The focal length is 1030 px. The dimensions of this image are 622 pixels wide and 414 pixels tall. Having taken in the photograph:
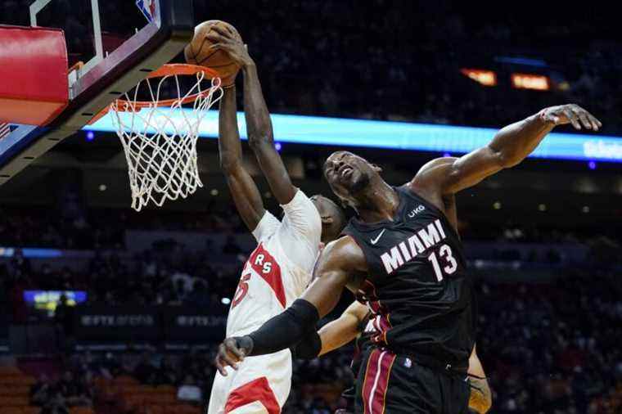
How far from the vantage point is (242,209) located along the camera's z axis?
5.11 m

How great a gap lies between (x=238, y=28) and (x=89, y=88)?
16.4m

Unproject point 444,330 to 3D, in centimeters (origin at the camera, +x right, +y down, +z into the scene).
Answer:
(54, 50, 414)

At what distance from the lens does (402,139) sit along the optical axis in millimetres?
20250

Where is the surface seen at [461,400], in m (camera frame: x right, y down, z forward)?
(0.61, 0.79, 4.21)

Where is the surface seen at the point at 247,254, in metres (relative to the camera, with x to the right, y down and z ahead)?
(-1.22, 0.92, 19.89)

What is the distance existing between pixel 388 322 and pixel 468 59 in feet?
66.6

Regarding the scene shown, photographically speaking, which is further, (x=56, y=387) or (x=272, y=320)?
(x=56, y=387)

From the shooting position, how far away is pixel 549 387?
1681 cm

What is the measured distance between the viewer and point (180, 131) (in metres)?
5.42

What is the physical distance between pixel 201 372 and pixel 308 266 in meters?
10.0

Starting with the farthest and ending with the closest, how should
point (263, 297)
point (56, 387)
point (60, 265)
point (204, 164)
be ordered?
point (204, 164)
point (60, 265)
point (56, 387)
point (263, 297)

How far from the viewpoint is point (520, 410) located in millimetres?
15727

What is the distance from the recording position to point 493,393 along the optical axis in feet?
53.1

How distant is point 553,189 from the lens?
24.6 metres

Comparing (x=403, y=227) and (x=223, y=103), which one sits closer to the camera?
(x=403, y=227)

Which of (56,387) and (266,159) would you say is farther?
(56,387)

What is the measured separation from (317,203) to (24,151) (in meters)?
1.45

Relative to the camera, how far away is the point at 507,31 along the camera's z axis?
88.2ft

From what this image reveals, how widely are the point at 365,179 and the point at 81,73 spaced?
141 centimetres

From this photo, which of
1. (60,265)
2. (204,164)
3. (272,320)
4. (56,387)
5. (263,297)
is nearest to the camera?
(272,320)

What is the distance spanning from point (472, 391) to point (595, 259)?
61.8 ft

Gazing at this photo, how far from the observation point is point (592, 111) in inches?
902
